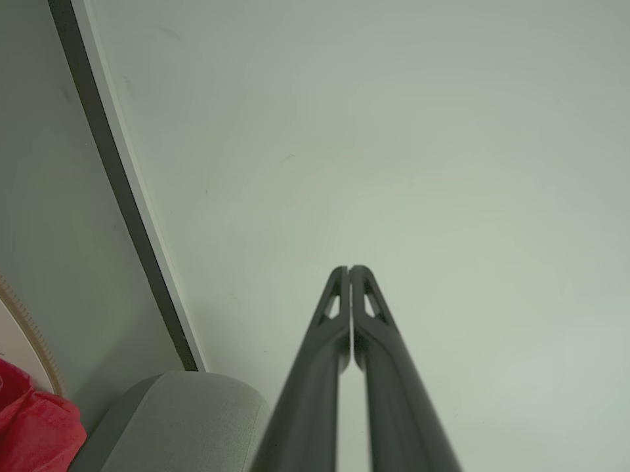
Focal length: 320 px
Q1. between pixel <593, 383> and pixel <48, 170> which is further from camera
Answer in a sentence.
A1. Pixel <593, 383> is the more distant one.

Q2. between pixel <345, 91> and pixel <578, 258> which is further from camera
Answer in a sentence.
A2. Pixel <578, 258> is the more distant one.

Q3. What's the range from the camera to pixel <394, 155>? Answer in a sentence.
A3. Its depth is about 0.612 metres.

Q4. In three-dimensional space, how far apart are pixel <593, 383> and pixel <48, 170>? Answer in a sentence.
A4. The distance is about 1.418 metres.

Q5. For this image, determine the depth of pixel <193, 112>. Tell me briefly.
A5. 0.619 metres or so.

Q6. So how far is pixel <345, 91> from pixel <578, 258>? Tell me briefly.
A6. Close to 0.627 metres.

